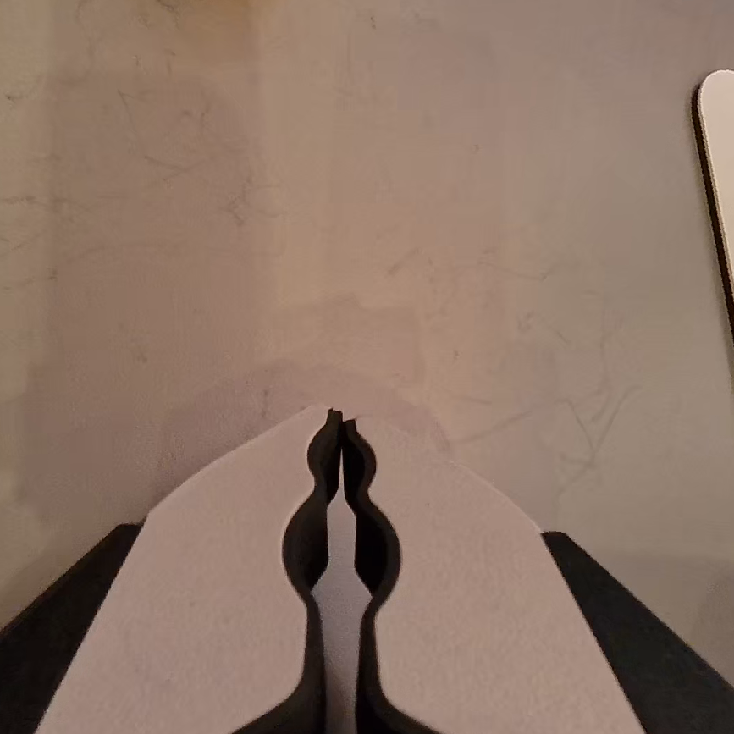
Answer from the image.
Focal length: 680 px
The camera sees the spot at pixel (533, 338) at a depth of 20.1 centimeters.
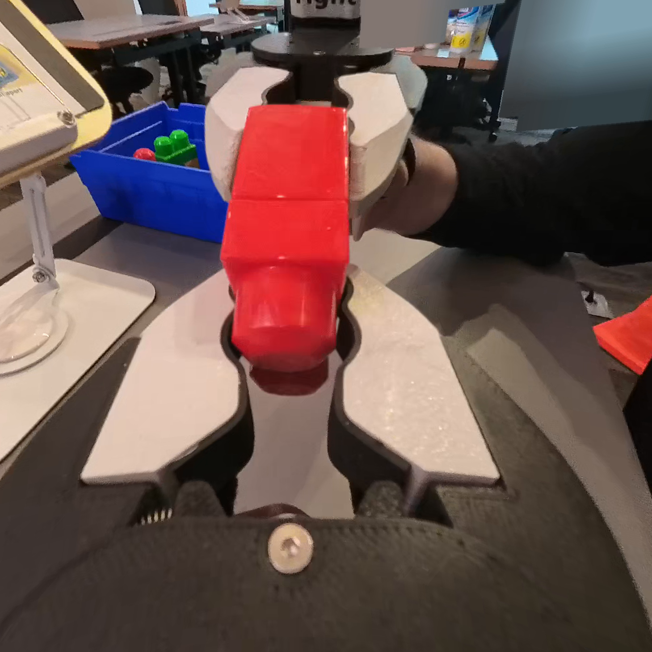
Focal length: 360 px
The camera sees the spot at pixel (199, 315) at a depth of 9.6 centimeters.
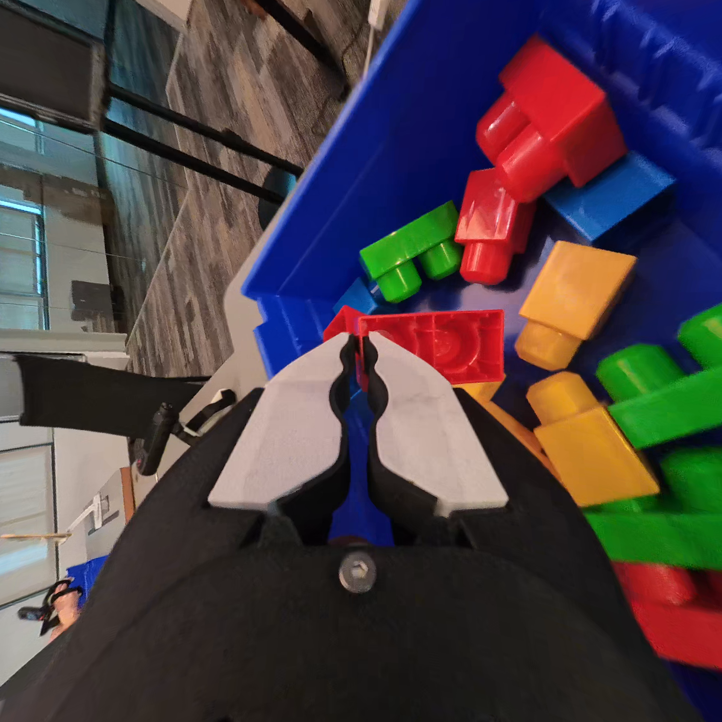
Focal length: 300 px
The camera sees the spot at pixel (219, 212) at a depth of 221.3 centimeters.
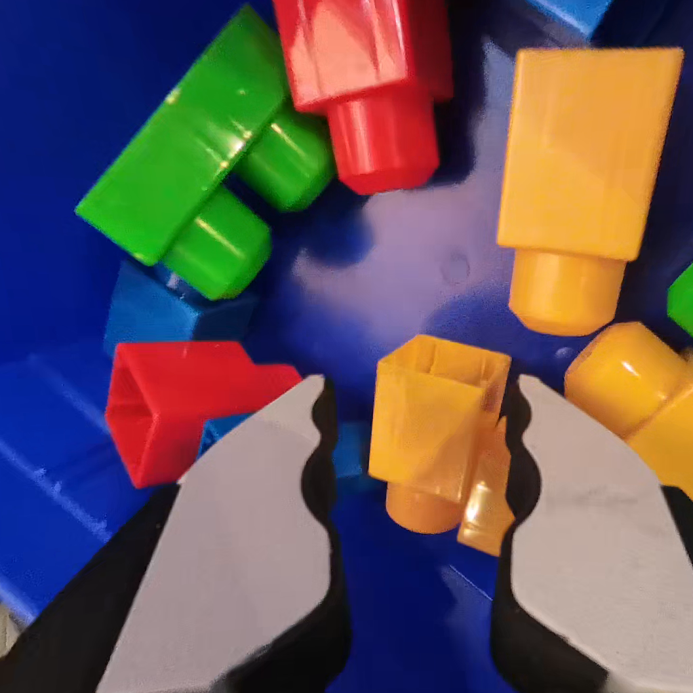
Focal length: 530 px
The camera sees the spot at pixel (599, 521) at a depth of 7.5 centimeters.
